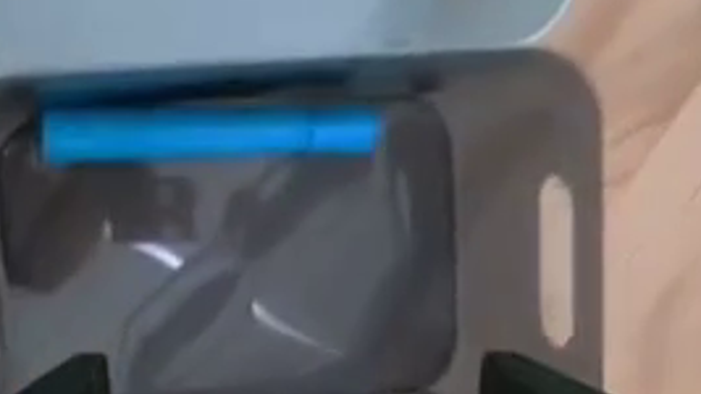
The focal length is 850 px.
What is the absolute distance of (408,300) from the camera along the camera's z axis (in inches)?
13.61

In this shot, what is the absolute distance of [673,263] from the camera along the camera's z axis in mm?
391

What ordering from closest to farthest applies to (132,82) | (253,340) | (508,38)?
1. (132,82)
2. (508,38)
3. (253,340)

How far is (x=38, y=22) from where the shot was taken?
28.7cm

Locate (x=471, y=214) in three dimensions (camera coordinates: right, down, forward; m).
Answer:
(0.045, 0.007, 0.338)

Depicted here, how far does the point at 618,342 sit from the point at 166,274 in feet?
0.658

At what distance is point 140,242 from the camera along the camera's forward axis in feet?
1.007

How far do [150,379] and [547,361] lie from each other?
5.62 inches

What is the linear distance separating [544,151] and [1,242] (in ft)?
0.617

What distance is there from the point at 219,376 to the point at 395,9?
0.510 ft

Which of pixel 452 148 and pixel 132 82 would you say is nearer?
pixel 132 82

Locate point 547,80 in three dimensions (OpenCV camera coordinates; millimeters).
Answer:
(58, -35, 272)

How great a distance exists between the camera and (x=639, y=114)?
37.8 centimetres

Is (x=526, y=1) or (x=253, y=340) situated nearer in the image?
(x=526, y=1)

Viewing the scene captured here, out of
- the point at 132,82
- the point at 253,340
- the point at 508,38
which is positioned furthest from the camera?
the point at 253,340

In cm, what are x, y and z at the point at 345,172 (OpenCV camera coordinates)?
(-0.3, -0.9, 33.1)

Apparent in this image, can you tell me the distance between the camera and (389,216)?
34.0 centimetres

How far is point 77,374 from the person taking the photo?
9.3 cm

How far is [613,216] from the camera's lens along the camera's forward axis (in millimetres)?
379

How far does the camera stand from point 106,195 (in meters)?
0.301

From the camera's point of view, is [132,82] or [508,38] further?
[508,38]
